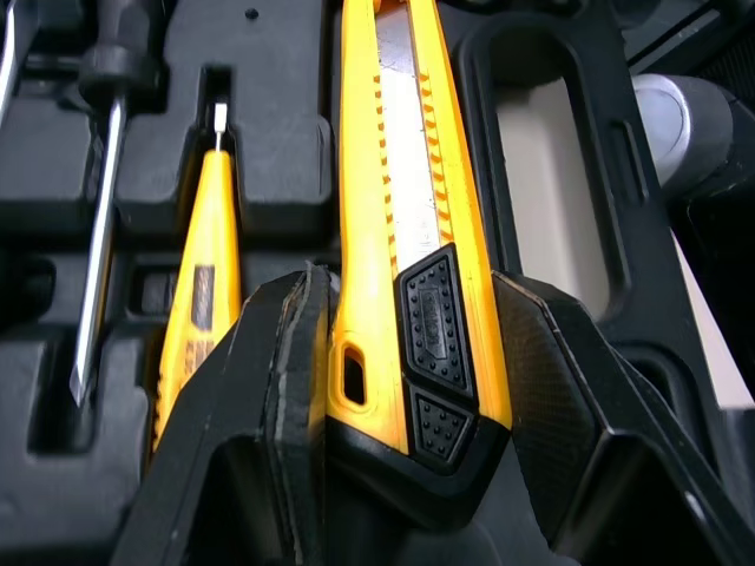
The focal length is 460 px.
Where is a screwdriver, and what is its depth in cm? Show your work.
Position in the image: (205, 309)
Opposite edges: (179, 273), (239, 285)
Apparent size = √((239 - 179)² + (285 - 273)²) = 61 px
Physical size ≈ 1.2 cm
Depth = focal length × physical size / apparent size = 460 × 1.2 / 61 = 9.0 cm
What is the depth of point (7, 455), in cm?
8.3
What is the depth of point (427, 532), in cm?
9.5
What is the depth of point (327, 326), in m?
0.087
